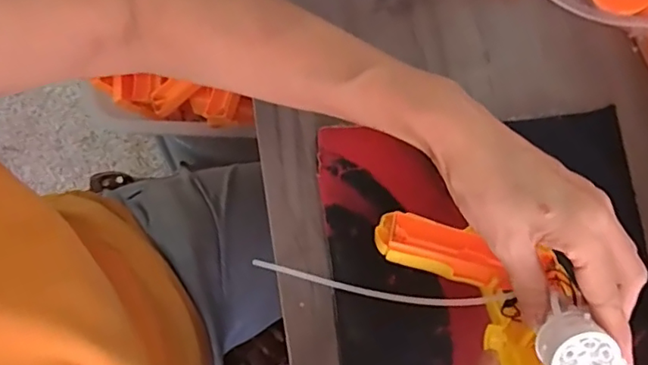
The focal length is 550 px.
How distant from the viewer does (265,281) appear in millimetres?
545

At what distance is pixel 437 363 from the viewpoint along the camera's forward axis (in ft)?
1.24

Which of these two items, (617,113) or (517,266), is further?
(617,113)

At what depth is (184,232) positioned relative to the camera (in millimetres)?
501

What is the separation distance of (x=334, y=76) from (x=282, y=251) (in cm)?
15.3

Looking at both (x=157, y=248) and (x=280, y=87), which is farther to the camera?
(x=157, y=248)

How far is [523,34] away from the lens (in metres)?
0.44

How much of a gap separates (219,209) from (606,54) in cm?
36.3

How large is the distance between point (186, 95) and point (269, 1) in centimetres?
32.4

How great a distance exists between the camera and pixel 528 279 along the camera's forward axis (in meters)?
0.29

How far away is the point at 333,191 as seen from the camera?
401 millimetres

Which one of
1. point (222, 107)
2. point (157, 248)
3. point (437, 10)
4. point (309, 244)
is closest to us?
point (309, 244)

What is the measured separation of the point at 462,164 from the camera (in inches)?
10.89

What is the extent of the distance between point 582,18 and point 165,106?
427mm

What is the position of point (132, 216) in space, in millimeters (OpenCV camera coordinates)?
(-177, 31, 505)

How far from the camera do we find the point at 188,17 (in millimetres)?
304

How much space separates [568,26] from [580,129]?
0.09 metres

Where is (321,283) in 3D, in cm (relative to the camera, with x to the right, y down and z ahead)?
(-0.2, 7.0, 38.1)

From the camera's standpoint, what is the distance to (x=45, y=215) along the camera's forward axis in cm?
27.9

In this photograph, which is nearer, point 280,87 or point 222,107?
point 280,87

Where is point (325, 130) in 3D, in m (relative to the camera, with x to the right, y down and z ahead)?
(0.001, -0.039, 0.408)

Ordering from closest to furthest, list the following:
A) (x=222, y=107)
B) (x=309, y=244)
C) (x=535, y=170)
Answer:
1. (x=535, y=170)
2. (x=309, y=244)
3. (x=222, y=107)

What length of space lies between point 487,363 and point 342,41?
0.625 ft
